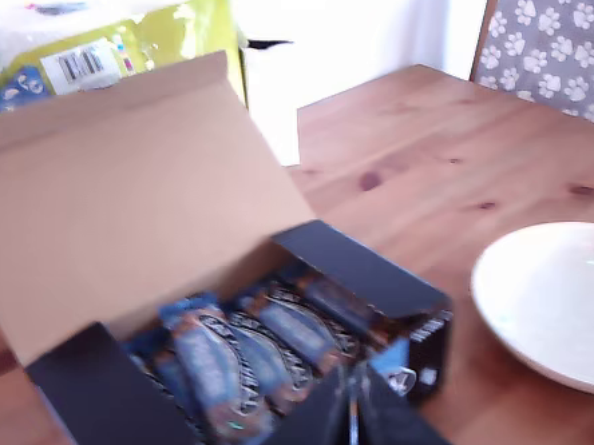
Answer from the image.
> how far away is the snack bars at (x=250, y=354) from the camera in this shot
34.0 cm
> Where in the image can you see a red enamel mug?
No red enamel mug in view, so I can't say.
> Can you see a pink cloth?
no
